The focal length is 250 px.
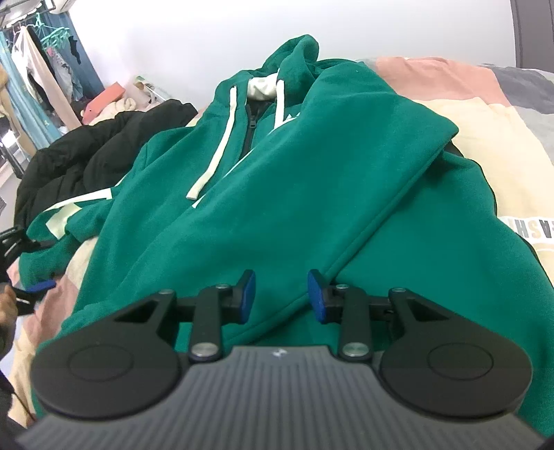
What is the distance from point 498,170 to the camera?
0.630 feet

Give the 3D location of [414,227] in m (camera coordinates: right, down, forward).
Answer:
(0.093, 0.007, 0.164)

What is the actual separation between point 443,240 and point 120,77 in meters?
2.210

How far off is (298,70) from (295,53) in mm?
52

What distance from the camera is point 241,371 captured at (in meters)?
0.050

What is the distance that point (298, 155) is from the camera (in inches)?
8.69

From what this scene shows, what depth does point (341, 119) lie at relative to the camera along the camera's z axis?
9.29 inches

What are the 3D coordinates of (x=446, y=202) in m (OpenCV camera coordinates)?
(0.123, -0.011, 0.163)

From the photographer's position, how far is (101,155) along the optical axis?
19.14 inches

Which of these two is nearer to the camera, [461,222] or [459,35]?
[461,222]

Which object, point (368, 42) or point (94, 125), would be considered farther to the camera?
point (368, 42)

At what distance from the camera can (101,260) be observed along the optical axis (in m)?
0.260

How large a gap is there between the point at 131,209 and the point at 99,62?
2.062 m

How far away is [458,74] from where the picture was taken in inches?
11.74

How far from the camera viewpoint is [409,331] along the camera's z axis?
0.060 metres

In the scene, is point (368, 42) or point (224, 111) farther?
point (368, 42)

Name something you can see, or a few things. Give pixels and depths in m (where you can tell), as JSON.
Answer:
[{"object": "green zip hoodie", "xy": [263, 194], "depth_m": 0.208}, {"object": "black jacket", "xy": [86, 152], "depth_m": 0.563}, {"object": "rack", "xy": [38, 79]}, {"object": "bed cover", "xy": [512, 162]}]

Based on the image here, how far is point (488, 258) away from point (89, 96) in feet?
7.520
